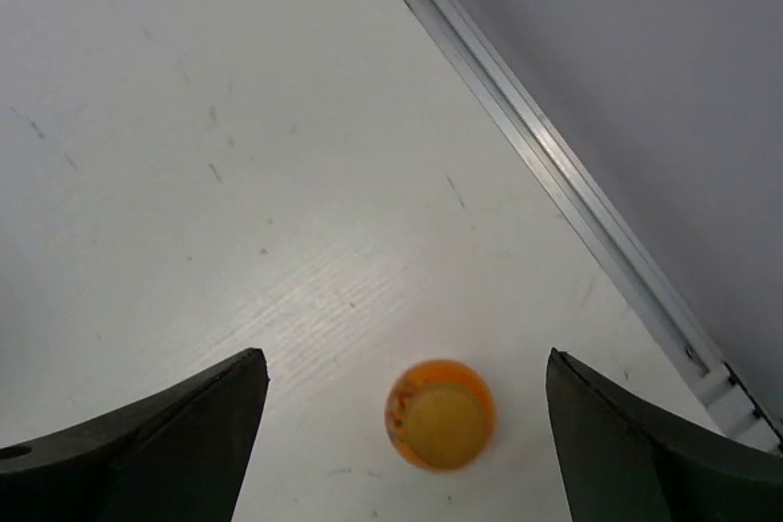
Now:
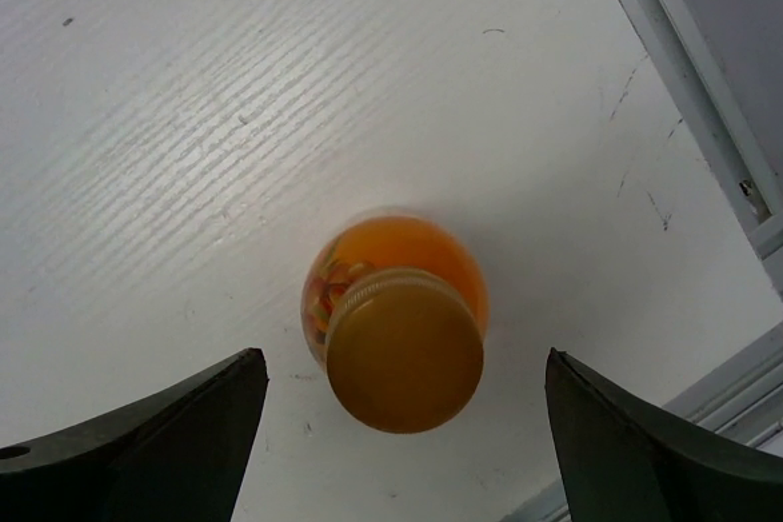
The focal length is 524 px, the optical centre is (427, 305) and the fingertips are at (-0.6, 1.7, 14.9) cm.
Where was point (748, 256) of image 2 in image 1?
[693, 402]
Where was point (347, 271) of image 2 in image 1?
[414, 385]
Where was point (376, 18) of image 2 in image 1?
[434, 248]
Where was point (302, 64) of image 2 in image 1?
[389, 274]
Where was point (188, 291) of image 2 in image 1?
[306, 410]
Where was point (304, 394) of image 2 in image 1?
[375, 488]
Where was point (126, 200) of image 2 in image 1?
[276, 350]
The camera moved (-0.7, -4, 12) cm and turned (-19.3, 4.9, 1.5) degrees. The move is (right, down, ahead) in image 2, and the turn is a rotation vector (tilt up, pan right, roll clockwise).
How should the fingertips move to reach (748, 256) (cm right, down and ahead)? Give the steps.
Match in image 1: (693, 402)
Lens distortion: small
Corrected for the turn = (693, 402) rotated by (19.3, -4.9, -1.5) degrees = (638, 217)
Disparity in x = 638 - 748 = -110 px
Pixels from centre = 638 - 427 = 211 px
Depth = (focal length × move right - pixels from centre × move ahead) / disparity = (524 × (-0.7) - 211 × 12) / (-110) = (-366.8 - 2532) / (-110) = -2898.8 / (-110) = 26.4 cm
Right of the camera ≈ 16.4 cm
Down from the camera ≈ -2.5 cm
Offset = (right, down, depth) - fingertips = (16.4, -2.5, 26.4) - (-0.6, 1.7, 14.9) = (17.0, -4.2, 11.5) cm
Between the fingers? no
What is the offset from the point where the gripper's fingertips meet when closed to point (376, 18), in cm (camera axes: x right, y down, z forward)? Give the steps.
Match in image 1: (434, 248)
Lens distortion: small, but the shift is too small to rely on once the turn is undone
Depth by eye ≈ 21.4 cm
Right of the camera ≈ -2.1 cm
Down from the camera ≈ -11.9 cm
Offset = (right, down, depth) - fingertips = (-2.1, -11.9, 21.4) - (-0.6, 1.7, 14.9) = (-1.5, -13.6, 6.5) cm
Between the fingers? no
